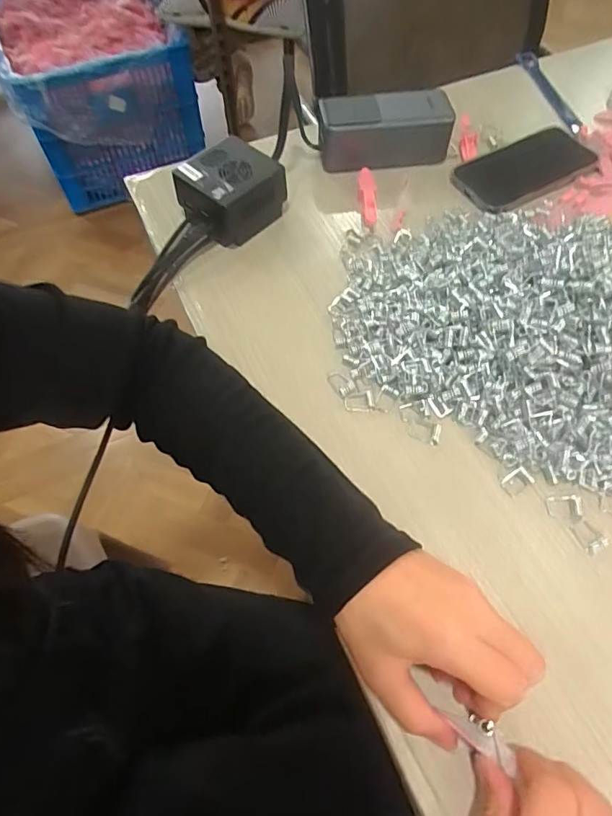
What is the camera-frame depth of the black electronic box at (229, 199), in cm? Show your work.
Edge pixels: (186, 219), (282, 164)
Actual size across the line of sight: about 10.3 cm
Apparent size = sqrt((282 - 186)^2 + (219 - 164)^2) = 111 px
Focal length: about 500 px
Distance = focal length * actual size / apparent size = 500 * 10.3 / 111 = 46.4 cm
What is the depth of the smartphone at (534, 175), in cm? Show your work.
Edge pixels: (465, 196), (585, 146)
Actual size across the line of sight: about 13.1 cm
Apparent size = sqrt((585 - 465)^2 + (196 - 146)^2) = 130 px
Distance = focal length * actual size / apparent size = 500 * 13.1 / 130 = 50.4 cm
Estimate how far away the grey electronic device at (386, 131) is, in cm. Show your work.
Edge pixels: (319, 136), (454, 125)
Actual size across the line of sight: about 13.7 cm
Apparent size = sqrt((454 - 319)^2 + (136 - 125)^2) = 135 px
Distance = focal length * actual size / apparent size = 500 * 13.7 / 135 = 50.7 cm
